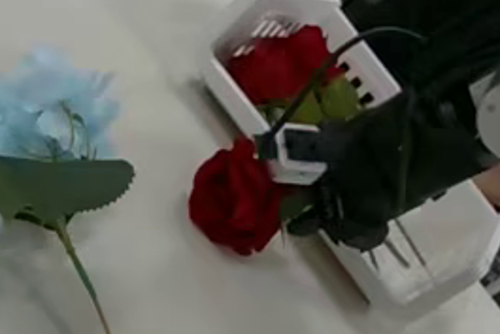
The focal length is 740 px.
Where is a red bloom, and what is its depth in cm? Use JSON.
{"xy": [236, 200], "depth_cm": 60.3}
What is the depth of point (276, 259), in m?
0.687
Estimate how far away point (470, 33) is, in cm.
50.6
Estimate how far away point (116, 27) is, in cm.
72.8
